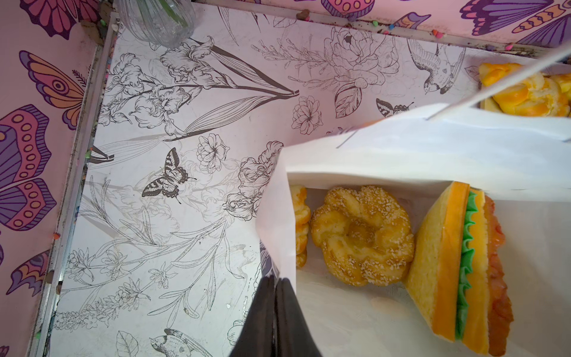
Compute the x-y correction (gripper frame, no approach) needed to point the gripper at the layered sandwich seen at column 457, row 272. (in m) Right by 0.160 metres; down by 0.066 metres.
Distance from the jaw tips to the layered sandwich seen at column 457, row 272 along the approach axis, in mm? 60 millimetres.
